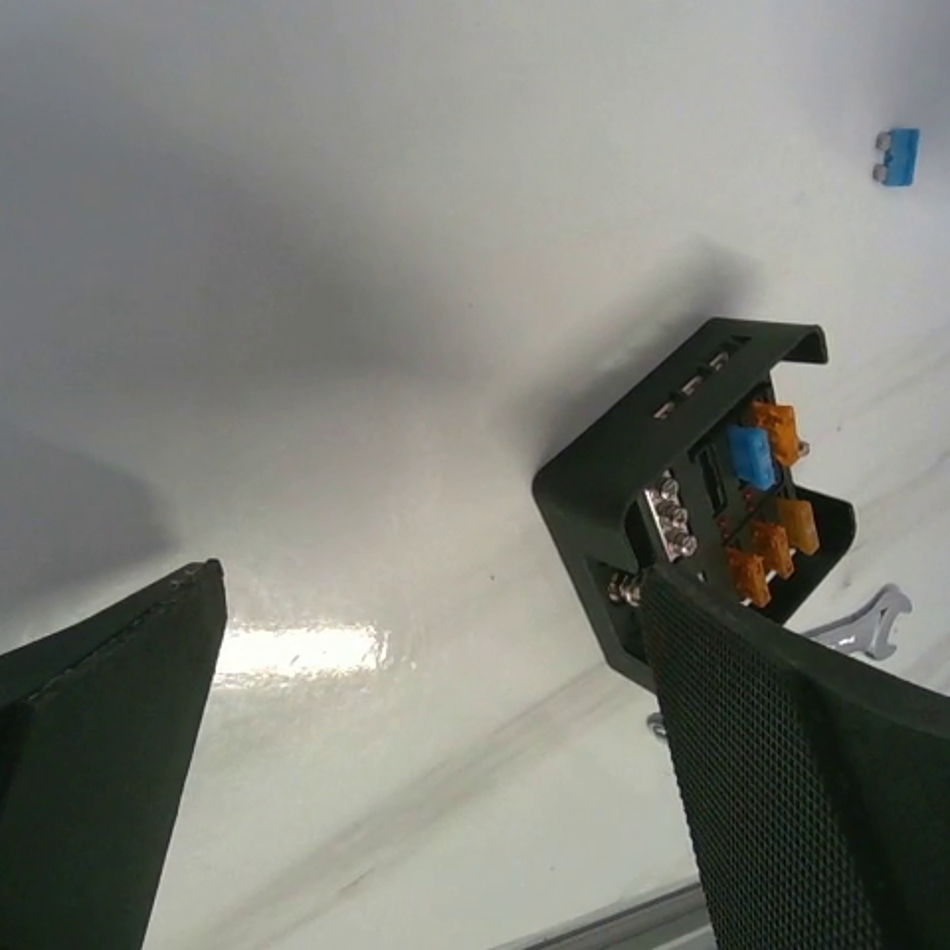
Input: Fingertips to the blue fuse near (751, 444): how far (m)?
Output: About 0.113 metres.
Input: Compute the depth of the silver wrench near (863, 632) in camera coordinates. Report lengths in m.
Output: About 0.340 metres.
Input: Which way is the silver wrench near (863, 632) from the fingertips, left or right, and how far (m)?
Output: 0.198 metres to the right.
